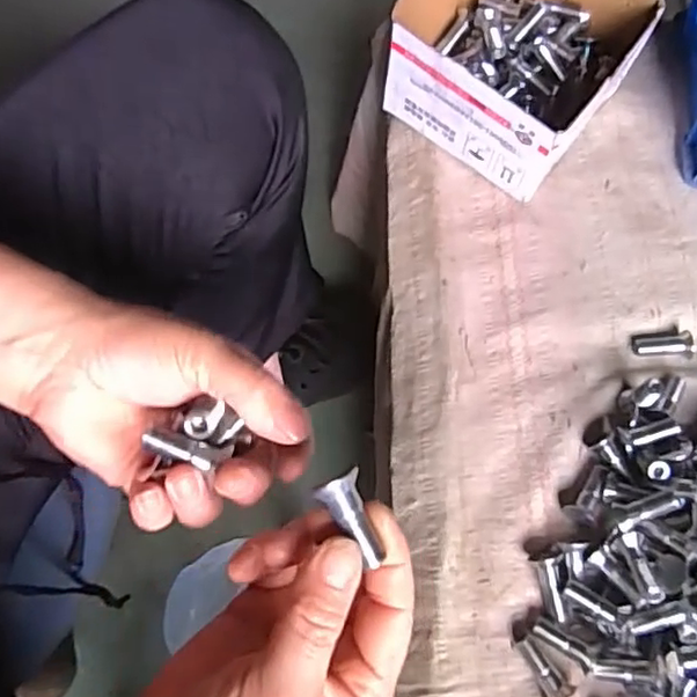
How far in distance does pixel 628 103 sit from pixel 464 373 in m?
0.259

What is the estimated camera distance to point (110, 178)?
39.1 cm

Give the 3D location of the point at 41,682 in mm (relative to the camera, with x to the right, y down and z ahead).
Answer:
(-259, 284, 662)

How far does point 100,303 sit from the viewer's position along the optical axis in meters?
0.295

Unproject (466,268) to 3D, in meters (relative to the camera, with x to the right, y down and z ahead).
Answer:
(0.080, -0.054, 0.458)

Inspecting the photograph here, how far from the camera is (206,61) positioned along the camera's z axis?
1.255 feet

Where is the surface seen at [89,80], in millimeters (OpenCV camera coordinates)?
(-138, -146, 389)

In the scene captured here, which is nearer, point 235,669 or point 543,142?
point 235,669

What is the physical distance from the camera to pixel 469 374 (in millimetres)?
436

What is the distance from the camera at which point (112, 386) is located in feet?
0.955

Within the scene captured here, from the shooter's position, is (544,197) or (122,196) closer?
(122,196)

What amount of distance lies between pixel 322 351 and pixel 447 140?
277mm

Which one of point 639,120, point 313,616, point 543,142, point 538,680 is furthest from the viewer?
point 639,120

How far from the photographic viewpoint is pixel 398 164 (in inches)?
19.60

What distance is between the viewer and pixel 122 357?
0.284 m

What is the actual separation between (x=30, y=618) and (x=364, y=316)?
1.317 feet

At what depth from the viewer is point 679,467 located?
393 millimetres

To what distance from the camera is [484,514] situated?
408mm

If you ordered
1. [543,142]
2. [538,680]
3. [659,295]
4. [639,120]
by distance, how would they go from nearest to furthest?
[538,680] → [543,142] → [659,295] → [639,120]

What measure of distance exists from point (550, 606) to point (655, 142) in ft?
1.102

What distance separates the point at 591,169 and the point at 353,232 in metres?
0.316

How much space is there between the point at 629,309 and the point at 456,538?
0.189 metres
